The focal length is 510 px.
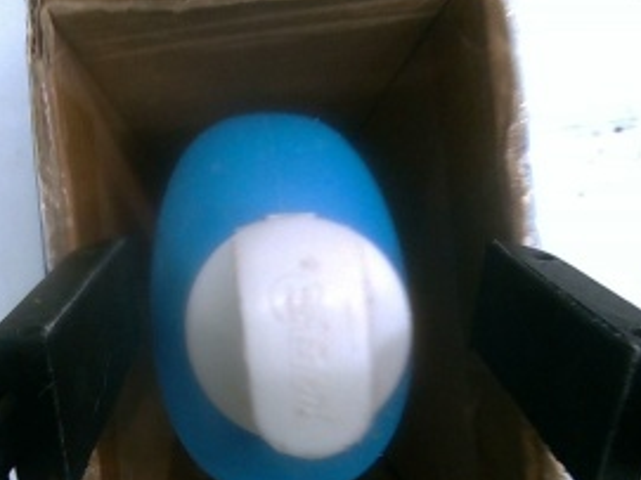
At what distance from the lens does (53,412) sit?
0.06 metres

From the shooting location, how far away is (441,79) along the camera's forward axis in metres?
0.14

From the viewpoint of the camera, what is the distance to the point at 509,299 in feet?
0.30

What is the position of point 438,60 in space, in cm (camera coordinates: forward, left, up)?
(13.8, -3.0, 4.6)

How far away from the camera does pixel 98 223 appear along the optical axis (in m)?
0.10

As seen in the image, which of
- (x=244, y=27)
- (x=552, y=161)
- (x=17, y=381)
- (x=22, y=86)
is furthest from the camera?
(x=552, y=161)

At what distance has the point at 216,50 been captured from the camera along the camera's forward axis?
0.13 m

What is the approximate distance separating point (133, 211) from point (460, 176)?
0.306ft

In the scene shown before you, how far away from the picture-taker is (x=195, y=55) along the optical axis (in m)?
0.13

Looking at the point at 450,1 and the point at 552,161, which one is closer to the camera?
the point at 450,1

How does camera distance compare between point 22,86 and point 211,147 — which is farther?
point 22,86

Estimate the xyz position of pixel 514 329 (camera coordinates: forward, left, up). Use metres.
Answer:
(0.090, -0.032, -0.015)

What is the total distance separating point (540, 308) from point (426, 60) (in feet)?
0.28

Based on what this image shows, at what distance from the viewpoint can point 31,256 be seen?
246 millimetres

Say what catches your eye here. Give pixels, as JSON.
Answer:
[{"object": "white cap", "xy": [296, 334]}, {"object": "blue bottle", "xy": [275, 313]}]

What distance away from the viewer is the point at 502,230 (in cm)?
11.6

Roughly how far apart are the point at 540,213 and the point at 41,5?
10.11 inches

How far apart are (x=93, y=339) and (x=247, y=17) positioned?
0.258 feet
